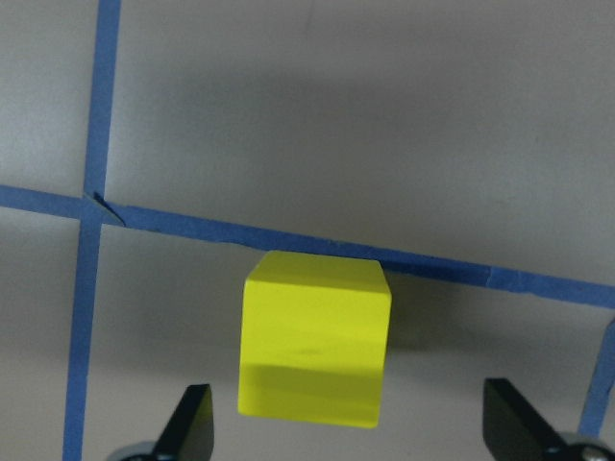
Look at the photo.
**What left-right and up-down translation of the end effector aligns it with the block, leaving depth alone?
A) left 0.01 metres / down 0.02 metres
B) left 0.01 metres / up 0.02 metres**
B)

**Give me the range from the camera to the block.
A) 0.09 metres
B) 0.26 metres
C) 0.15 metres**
C)

